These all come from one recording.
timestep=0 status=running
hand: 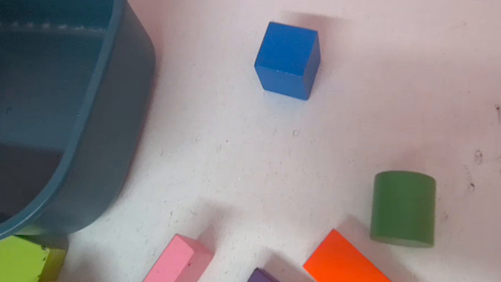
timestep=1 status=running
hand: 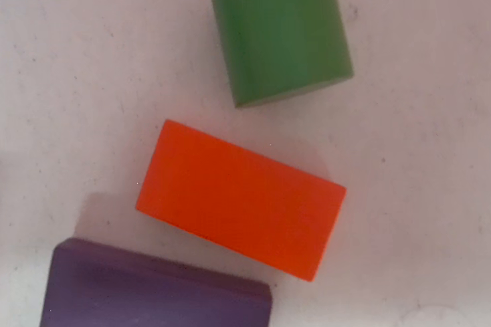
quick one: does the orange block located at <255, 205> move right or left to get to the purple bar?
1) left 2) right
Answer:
1
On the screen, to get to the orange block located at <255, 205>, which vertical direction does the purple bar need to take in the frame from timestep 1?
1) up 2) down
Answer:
1
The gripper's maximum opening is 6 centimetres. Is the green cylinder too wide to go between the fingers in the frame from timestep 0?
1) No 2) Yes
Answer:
1
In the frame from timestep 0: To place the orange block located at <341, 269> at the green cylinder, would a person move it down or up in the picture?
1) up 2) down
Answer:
1
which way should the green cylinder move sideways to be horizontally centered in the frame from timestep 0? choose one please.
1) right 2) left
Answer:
2
